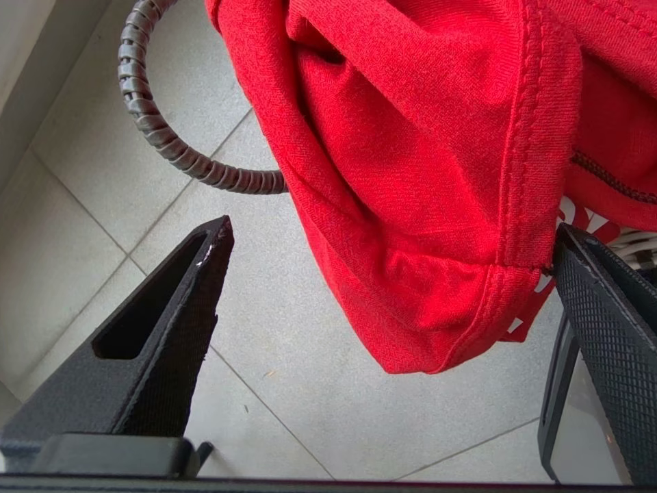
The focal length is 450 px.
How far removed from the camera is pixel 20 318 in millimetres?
942

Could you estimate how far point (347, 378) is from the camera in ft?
2.412

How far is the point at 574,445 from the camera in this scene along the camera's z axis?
375 mm

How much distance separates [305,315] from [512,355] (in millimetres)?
320

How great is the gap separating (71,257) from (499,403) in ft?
2.571

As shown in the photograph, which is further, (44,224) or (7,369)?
(7,369)

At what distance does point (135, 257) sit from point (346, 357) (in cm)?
40.6

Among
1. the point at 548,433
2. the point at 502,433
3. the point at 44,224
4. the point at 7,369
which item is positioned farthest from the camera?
the point at 7,369

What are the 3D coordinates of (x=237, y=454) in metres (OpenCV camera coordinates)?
(-0.180, 0.417, 0.890)

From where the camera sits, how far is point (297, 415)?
2.630 ft

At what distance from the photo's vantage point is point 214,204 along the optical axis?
0.703m

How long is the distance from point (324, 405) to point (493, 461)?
0.968 feet

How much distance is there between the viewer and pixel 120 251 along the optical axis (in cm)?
79.7

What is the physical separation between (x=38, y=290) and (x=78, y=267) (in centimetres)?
12.8

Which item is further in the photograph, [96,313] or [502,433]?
[96,313]

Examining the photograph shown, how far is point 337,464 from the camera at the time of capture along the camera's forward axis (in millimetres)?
813

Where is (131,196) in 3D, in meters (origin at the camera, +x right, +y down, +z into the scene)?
(-0.322, -0.083, 0.748)

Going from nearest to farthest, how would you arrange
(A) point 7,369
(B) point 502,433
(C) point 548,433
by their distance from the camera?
(C) point 548,433 → (B) point 502,433 → (A) point 7,369

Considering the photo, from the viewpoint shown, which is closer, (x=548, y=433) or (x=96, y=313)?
(x=548, y=433)

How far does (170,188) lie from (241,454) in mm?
539

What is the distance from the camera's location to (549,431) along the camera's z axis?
1.269 feet

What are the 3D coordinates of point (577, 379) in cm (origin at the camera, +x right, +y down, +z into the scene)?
(20.4, 10.9, 34.8)

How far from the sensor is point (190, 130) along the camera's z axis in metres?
0.674
